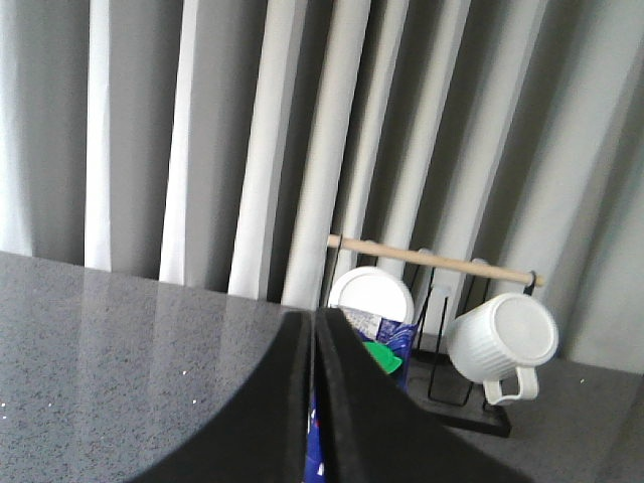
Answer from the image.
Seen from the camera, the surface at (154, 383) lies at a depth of 53.9 cm.
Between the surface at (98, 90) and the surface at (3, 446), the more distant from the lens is the surface at (98, 90).
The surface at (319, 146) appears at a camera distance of 64.9 cm.
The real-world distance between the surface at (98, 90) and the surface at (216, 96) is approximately 15.7 cm.
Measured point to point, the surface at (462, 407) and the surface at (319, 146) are 36.3 cm apart.
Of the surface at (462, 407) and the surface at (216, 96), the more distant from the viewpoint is the surface at (216, 96).
